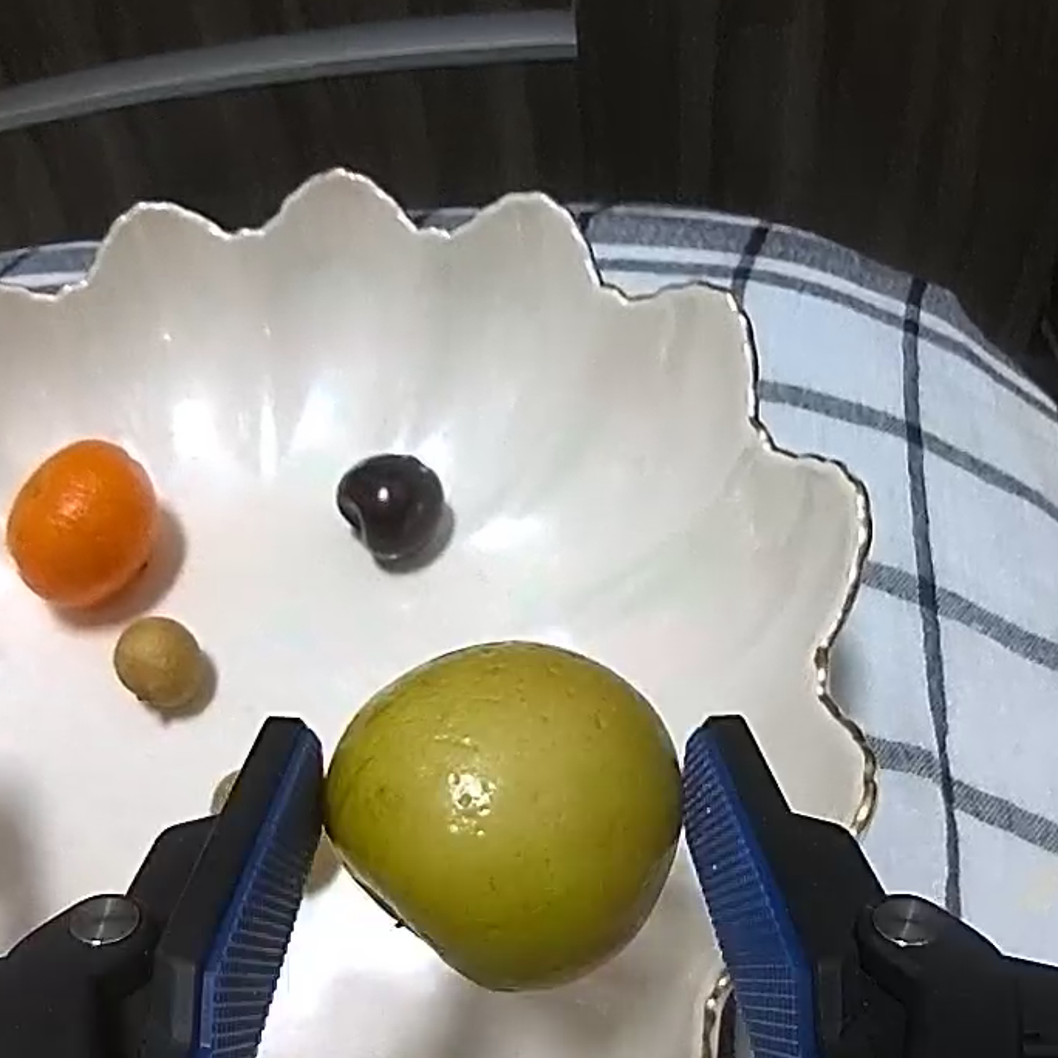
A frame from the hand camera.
0.05 meters of clearance, enough for the blueberry near 390,500?
1) Yes
2) No
1
Say the depth of the blueberry near 390,500.
1) 0.240 meters
2) 0.522 meters
3) 0.110 meters
4) 0.051 meters
1
In terms of depth, which comes first from the camera: the white scalloped bowl or the yellow-green fruit near 501,794?
1) the white scalloped bowl
2) the yellow-green fruit
2
Now find how far the yellow-green fruit near 501,794 is from the white scalloped bowl near 630,514.
1) 0.130 meters
2) 0.063 meters
1
